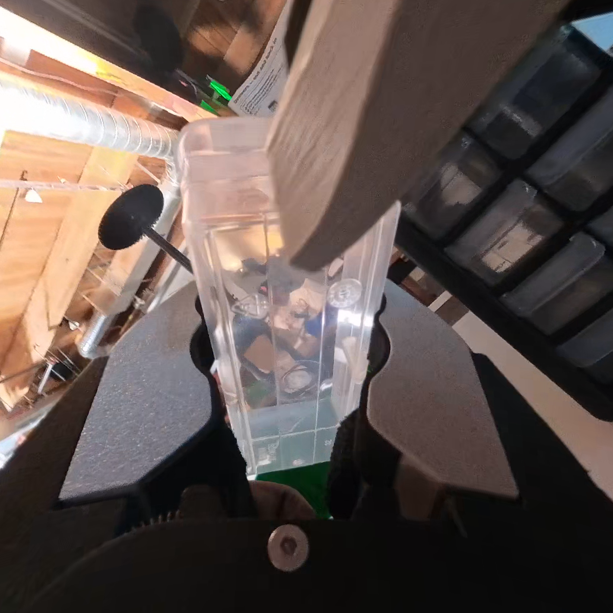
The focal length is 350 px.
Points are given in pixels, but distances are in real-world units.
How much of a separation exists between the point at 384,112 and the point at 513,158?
8.31 inches

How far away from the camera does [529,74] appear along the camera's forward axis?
18.6 cm

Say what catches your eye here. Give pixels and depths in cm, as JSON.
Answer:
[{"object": "black cabinet", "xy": [595, 217], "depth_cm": 20.1}]

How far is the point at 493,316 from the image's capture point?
220 mm

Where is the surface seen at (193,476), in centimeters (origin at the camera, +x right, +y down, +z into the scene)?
(-2.3, 3.4, 6.8)

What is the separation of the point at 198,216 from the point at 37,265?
15.306 feet

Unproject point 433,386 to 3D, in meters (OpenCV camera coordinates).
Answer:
(0.029, 0.018, 0.082)

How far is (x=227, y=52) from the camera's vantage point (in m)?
3.90

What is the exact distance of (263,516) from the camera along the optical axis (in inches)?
3.87

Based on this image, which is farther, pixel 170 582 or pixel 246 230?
pixel 246 230

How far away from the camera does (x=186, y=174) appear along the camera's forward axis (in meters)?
0.08

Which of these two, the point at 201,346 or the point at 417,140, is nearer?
the point at 417,140

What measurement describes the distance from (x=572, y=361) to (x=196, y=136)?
9.55 inches

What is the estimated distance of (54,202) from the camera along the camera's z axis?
3.31m

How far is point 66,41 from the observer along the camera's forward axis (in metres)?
1.41

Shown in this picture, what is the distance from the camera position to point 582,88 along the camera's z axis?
0.19 meters

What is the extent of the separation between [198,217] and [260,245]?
16 millimetres

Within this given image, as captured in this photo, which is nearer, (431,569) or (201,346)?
(431,569)
